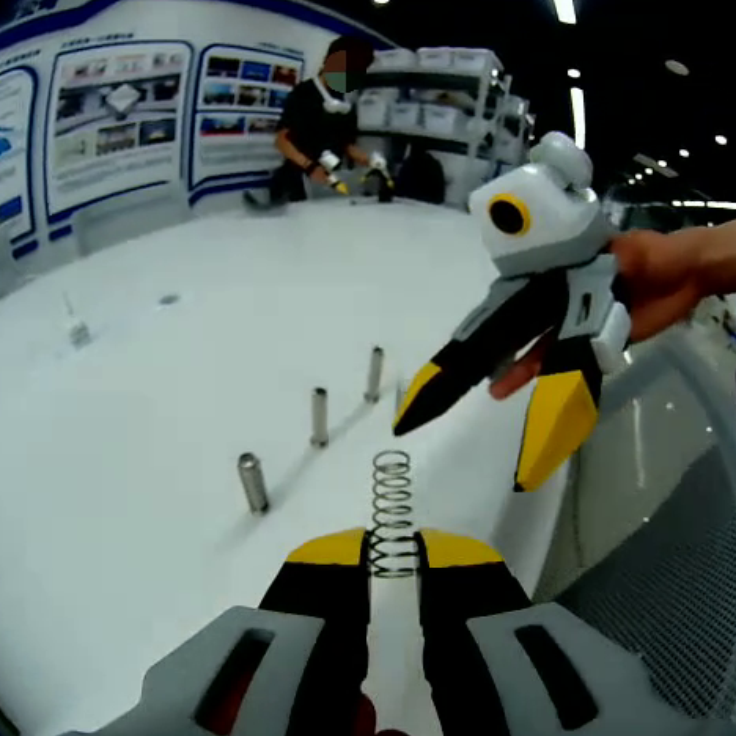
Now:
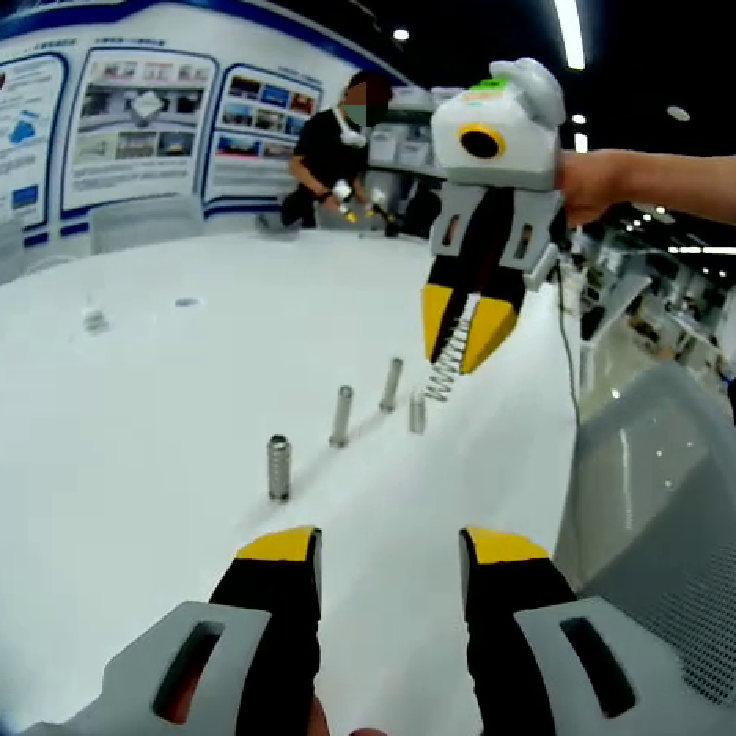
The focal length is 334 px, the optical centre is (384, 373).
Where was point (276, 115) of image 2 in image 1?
[258, 90]
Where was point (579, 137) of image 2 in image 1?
[575, 91]
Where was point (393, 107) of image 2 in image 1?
[377, 71]
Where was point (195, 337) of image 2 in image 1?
[178, 338]
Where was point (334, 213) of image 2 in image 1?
[322, 184]
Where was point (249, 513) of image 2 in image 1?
[232, 527]
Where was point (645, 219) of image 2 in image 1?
[647, 172]
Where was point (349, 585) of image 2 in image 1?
hidden
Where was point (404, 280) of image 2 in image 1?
[397, 249]
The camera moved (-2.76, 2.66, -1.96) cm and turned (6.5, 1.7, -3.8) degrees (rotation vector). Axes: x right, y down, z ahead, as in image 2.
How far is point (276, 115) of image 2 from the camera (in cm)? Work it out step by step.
Match in image 1: (258, 90)
Lens distortion: too large to triangulate
Depth by eye ≈ 186.0 cm
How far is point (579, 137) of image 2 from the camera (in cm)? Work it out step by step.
Match in image 1: (575, 91)
Lens distortion: too large to triangulate
Depth by eye ≈ 315.2 cm
